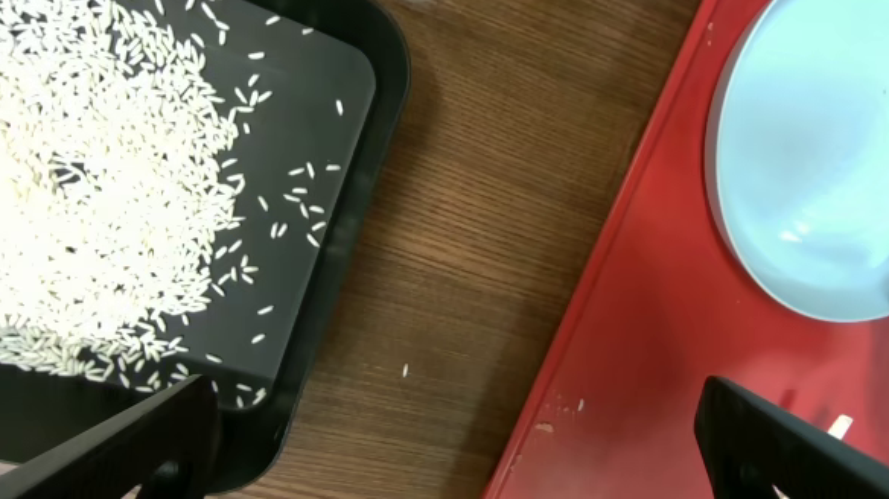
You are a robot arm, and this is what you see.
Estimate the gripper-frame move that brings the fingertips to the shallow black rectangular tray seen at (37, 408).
16.2 centimetres to the left, 7.2 centimetres down, 6.6 centimetres forward
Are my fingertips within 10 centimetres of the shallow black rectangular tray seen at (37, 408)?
no
